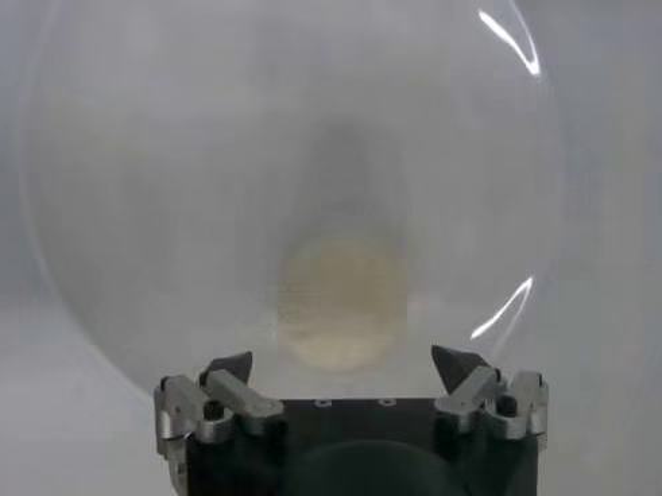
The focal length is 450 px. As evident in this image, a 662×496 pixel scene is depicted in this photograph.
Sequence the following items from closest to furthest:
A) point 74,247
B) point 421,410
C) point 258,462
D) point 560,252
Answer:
point 258,462 < point 421,410 < point 74,247 < point 560,252

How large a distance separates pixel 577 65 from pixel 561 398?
24.7 cm

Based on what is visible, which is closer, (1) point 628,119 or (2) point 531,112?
(2) point 531,112

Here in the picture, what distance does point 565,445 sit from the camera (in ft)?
1.123

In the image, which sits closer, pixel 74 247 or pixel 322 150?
pixel 74 247

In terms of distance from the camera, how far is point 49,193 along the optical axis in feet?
0.719

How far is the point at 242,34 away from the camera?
251mm

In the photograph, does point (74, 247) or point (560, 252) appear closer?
point (74, 247)

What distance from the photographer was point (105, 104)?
0.230 m

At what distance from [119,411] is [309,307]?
12.4 centimetres

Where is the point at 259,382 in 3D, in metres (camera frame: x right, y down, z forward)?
(-0.044, 0.081, 0.267)

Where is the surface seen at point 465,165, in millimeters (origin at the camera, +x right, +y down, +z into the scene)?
(89, -55, 296)

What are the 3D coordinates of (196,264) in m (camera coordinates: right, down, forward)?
(-0.078, 0.010, 0.255)

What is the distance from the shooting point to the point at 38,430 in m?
0.238

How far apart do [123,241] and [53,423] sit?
10.9cm

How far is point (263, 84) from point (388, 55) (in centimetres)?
8.1

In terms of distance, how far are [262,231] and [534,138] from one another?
18.9cm

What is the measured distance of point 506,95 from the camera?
11.34 inches

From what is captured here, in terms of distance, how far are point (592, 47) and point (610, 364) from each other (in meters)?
0.240

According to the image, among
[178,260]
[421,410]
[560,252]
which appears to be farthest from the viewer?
[560,252]

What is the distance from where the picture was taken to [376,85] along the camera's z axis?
27.6 centimetres

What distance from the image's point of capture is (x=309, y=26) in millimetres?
262

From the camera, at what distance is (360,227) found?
28.0cm
